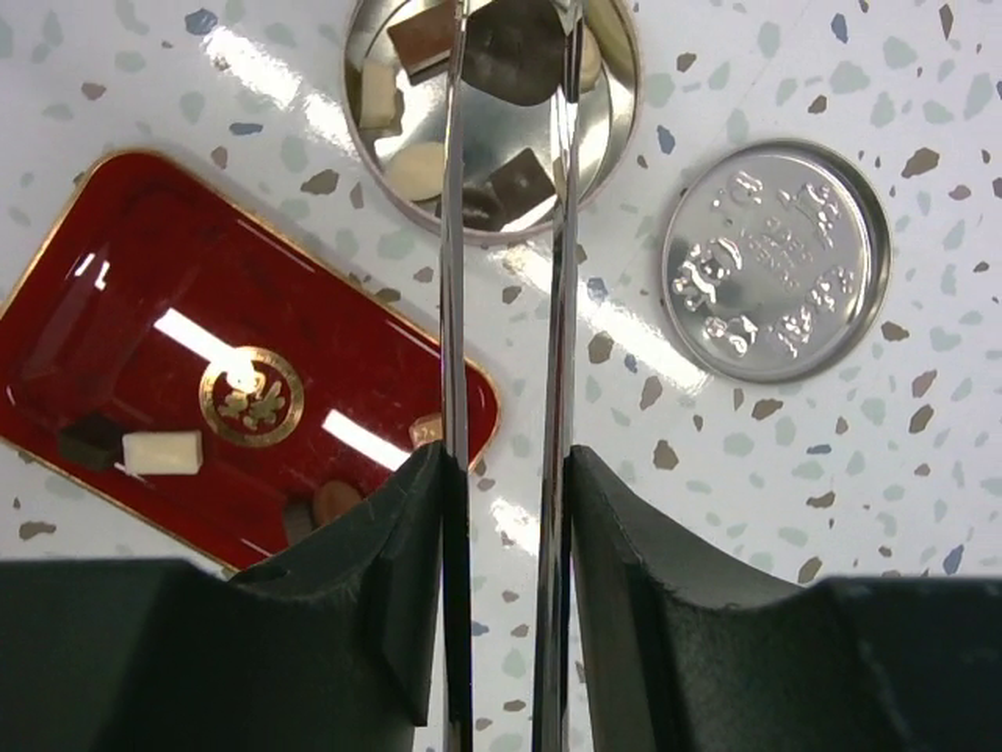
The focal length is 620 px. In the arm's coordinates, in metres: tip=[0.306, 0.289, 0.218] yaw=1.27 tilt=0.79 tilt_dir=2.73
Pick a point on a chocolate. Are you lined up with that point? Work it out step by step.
Chocolate: pixel (415, 165)
Going straight down, the gripper lands at: (470, 383)
Error right in the picture ≈ -0.028 m
Error up in the picture ≈ 0.111 m
Picture right, in the arm's axes = (cos(yaw), sin(yaw)) = (cos(1.27), sin(1.27)) = (0.296, 0.955)
Picture up, in the arm's axes = (-sin(yaw), cos(yaw)) = (-0.955, 0.296)
Move = error right × picture right + error up × picture up = -0.028 × (0.296, 0.955) + 0.111 × (-0.955, 0.296) = (-0.114, 0.006) m
Goal = tip + move = (0.306, 0.289) + (-0.114, 0.006) = (0.192, 0.295) m
Length of the move = √((-0.114)² + 0.006²) = 0.114 m
Lined up (within 0.02 m)? 0.114 ≥ 0.02, so no
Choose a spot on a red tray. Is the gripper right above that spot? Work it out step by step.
Red tray: pixel (143, 329)
Going straight down, the gripper lands at: (470, 383)
Error right in the picture ≈ -0.174 m
Error up in the picture ≈ 0.030 m
Picture right, in the arm's axes = (cos(yaw), sin(yaw)) = (cos(1.27), sin(1.27)) = (0.296, 0.955)
Picture up, in the arm's axes = (-sin(yaw), cos(yaw)) = (-0.955, 0.296)
Move = error right × picture right + error up × picture up = -0.174 × (0.296, 0.955) + 0.030 × (-0.955, 0.296) = (-0.080, -0.157) m
Goal = tip + move = (0.306, 0.289) + (-0.080, -0.157) = (0.226, 0.132) m
Length of the move = √((-0.080)² + (-0.157)²) = 0.176 m
Lined up (within 0.02 m)? 0.176 ≥ 0.02, so no
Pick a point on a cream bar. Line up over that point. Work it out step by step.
Cream bar: pixel (162, 451)
Going straight down, the gripper lands at: (470, 383)
Error right in the picture ≈ -0.160 m
Error up in the picture ≈ -0.033 m
Picture right, in the arm's axes = (cos(yaw), sin(yaw)) = (cos(1.27), sin(1.27)) = (0.296, 0.955)
Picture up, in the arm's axes = (-sin(yaw), cos(yaw)) = (-0.955, 0.296)
Move = error right × picture right + error up × picture up = -0.160 × (0.296, 0.955) + (-0.033) × (-0.955, 0.296) = (-0.016, -0.163) m
Goal = tip + move = (0.306, 0.289) + (-0.016, -0.163) = (0.290, 0.126) m
Length of the move = √((-0.016)² + (-0.163)²) = 0.164 m
Already lined up (within 0.02 m)? 0.164 ≥ 0.02, so no
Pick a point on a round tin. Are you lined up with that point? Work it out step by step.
Round tin: pixel (625, 110)
Going straight down, the gripper lands at: (470, 383)
Error right in the picture ≈ 0.079 m
Error up in the picture ≈ 0.142 m
Picture right, in the arm's axes = (cos(yaw), sin(yaw)) = (cos(1.27), sin(1.27)) = (0.296, 0.955)
Picture up, in the arm's axes = (-sin(yaw), cos(yaw)) = (-0.955, 0.296)
Move = error right × picture right + error up × picture up = 0.079 × (0.296, 0.955) + 0.142 × (-0.955, 0.296) = (-0.112, 0.117) m
Goal = tip + move = (0.306, 0.289) + (-0.112, 0.117) = (0.194, 0.406) m
Length of the move = √((-0.112)² + 0.117²) = 0.162 m
Lined up (within 0.02 m)? 0.162 ≥ 0.02, so no
